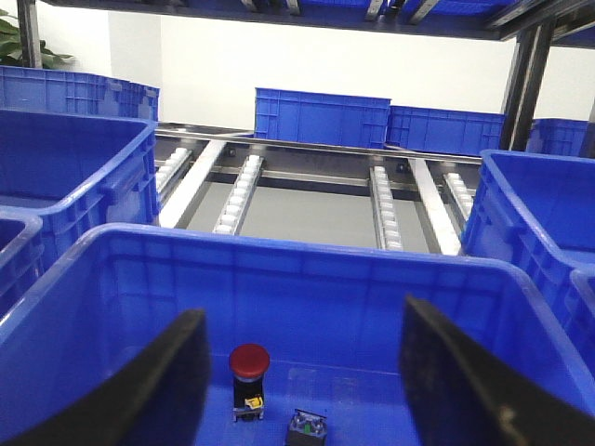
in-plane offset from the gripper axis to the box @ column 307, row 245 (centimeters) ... right by 1.0, then down by 11.6
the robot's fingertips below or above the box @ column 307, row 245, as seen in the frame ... below
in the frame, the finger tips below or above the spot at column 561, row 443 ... above
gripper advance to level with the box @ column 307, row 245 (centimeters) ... 30.8
